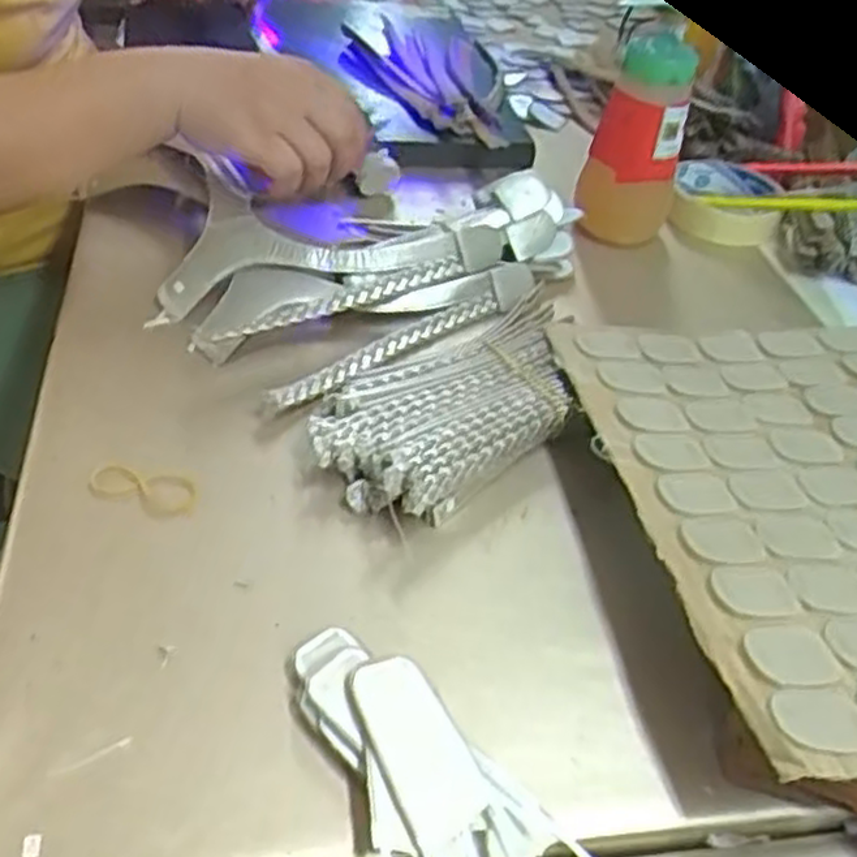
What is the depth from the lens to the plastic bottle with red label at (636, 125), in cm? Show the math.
Opposite edges: (658, 32), (615, 245)
Real size across the view ≈ 14.8 cm
Apparent size = √((658 - 615)² + (245 - 32)²) = 217 px
Focal length ≈ 920 px
Distance = focal length · real size / apparent size = 920 · 14.8 / 217 = 62.7 cm
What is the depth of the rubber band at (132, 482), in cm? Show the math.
Opposite edges: (88, 483), (196, 500)
Real size across the view ≈ 5.1 cm
Apparent size = √((196 - 88)² + (500 - 483)²) = 109 px
Distance = focal length · real size / apparent size = 920 · 5.1 / 109 = 43.0 cm
